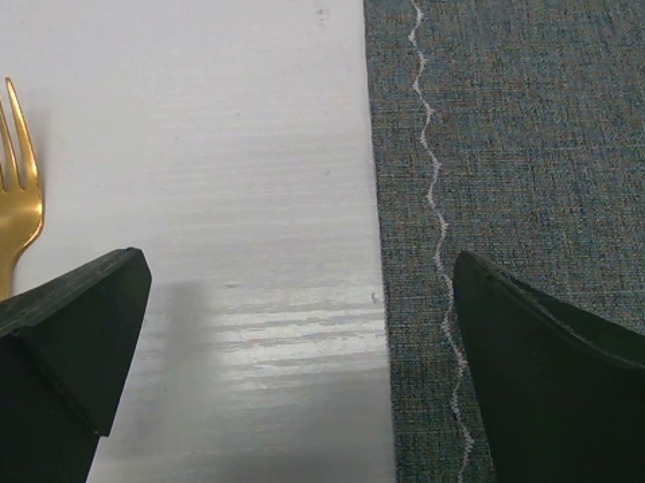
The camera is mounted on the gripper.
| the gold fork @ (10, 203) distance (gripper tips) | 12.0 centimeters |
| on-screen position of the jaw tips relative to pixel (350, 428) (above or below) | above |
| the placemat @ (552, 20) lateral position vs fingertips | right: 10.2 centimeters |
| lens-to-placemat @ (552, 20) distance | 21.6 centimeters |
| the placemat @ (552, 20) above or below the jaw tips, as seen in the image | above |
